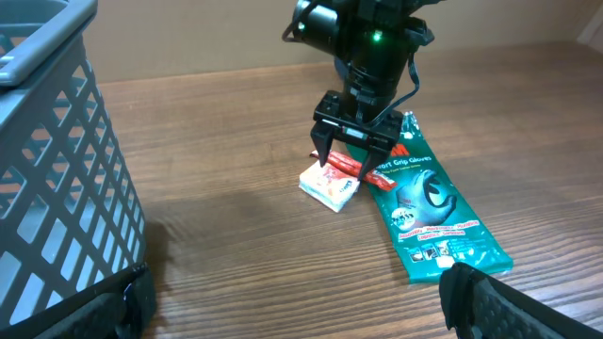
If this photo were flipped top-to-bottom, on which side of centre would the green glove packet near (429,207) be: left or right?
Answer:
right
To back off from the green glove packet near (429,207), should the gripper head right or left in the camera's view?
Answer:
left
